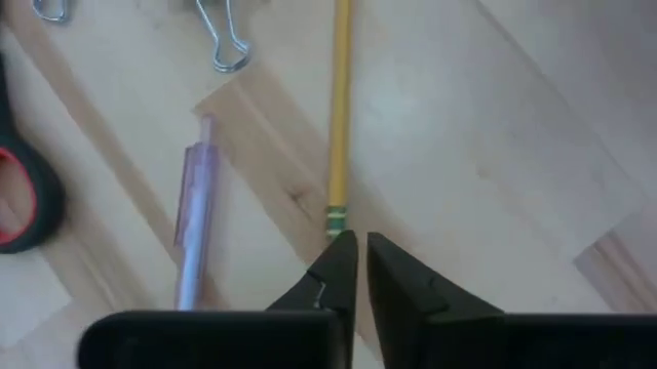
[INFO] depth of the yellow pencil near (339, 113) (cm): 14.4
[INFO] depth of point (233, 140) (cm): 14.5
[INFO] depth of the pink pen near (195, 214) (cm): 14.1
